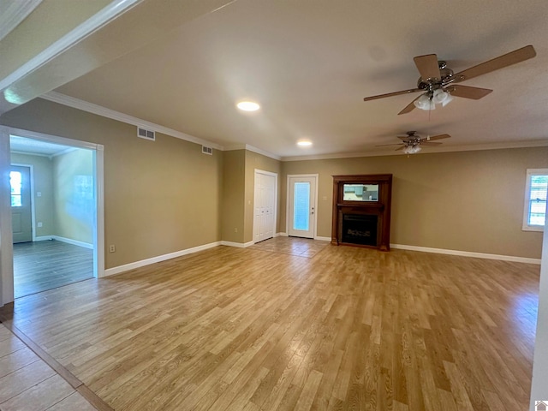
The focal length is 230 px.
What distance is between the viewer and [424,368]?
187cm

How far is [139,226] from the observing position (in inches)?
163

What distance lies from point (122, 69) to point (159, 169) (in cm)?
230

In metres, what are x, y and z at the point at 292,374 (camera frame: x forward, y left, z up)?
(1.78, -0.14, -1.29)

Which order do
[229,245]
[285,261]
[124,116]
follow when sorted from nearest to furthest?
1. [124,116]
2. [285,261]
3. [229,245]

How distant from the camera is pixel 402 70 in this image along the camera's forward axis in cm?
227

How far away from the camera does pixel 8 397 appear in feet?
5.03

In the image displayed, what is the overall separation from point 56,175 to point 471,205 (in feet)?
34.9

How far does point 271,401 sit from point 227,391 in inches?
12.4

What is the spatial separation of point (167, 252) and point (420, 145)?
545 centimetres

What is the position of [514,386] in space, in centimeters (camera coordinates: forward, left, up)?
(169, -174, -132)

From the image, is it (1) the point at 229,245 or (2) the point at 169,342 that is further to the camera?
(1) the point at 229,245

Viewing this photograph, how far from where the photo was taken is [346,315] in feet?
8.78

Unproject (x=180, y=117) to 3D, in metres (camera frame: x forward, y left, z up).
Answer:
(3.82, 1.54, 1.44)

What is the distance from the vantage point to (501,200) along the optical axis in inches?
204

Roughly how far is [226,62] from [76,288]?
3546 mm

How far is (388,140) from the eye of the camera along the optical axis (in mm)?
5141

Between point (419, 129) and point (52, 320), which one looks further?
point (419, 129)

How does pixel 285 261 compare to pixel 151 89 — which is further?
pixel 285 261

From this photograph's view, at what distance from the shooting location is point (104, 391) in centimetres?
158

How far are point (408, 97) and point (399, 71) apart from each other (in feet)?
2.30

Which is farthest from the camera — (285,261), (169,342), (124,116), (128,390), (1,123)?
(285,261)

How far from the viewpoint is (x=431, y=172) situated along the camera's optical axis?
5754 millimetres
